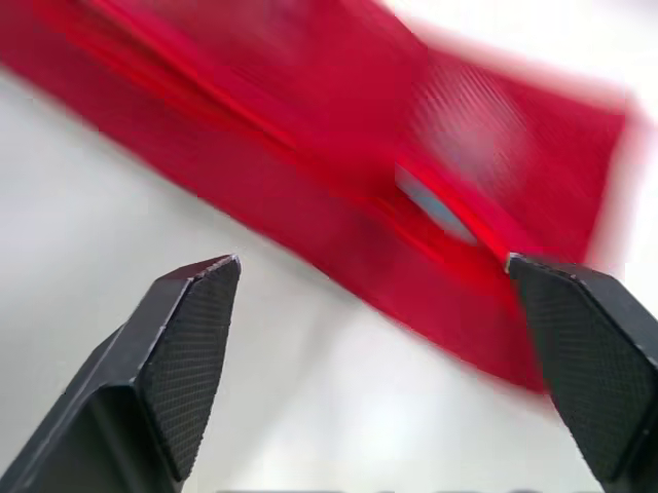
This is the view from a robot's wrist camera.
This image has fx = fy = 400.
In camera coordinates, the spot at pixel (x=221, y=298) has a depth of 3.5 in.
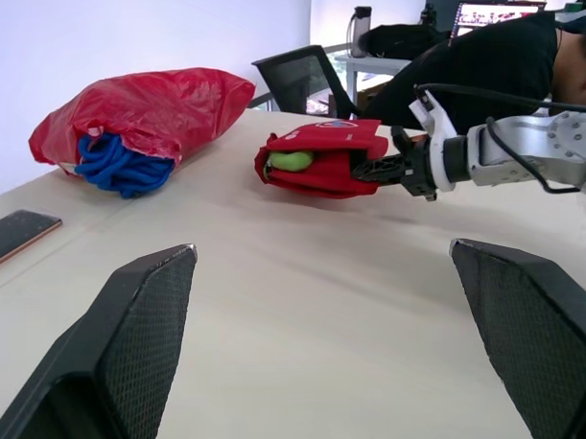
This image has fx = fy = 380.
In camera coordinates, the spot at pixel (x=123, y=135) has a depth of 17.8 in.
